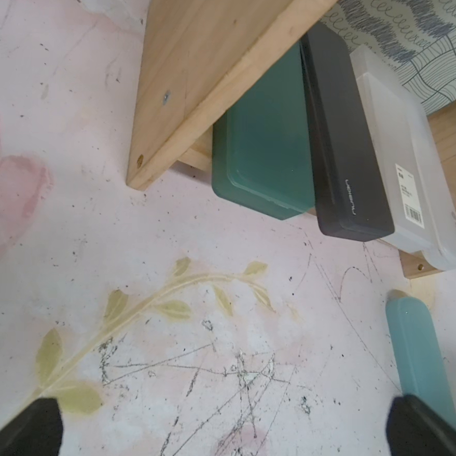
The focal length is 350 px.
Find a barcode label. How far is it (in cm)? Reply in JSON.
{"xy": [405, 180], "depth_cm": 33.6}
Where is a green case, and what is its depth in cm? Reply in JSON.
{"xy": [260, 154], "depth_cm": 21.7}
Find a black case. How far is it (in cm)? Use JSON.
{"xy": [350, 195], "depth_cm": 26.5}
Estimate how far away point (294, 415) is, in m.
0.28
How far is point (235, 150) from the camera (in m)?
0.21
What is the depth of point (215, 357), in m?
0.25
